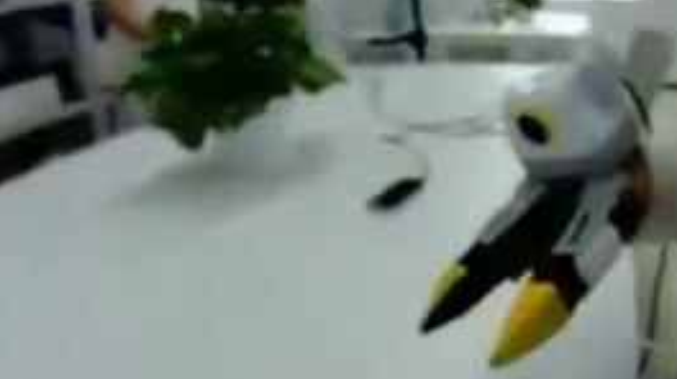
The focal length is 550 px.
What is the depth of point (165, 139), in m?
1.29
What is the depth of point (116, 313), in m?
0.56
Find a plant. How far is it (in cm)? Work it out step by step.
Location: (216, 65)
Edges: (142, 96), (300, 23)
Apparent size = √((300 - 142)² + (96 - 23)²) = 174 px
Real size ≈ 28.2 cm
Distance = focal length · real size / apparent size = 550 · 28.2 / 174 = 89.1 cm
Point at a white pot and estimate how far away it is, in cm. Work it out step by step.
Location: (260, 144)
Edges: (214, 135), (291, 135)
Apparent size = 291 - 214 = 77 px
Real size ≈ 13.1 cm
Distance = focal length · real size / apparent size = 550 · 13.1 / 77 = 93.6 cm
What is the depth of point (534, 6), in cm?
370.2
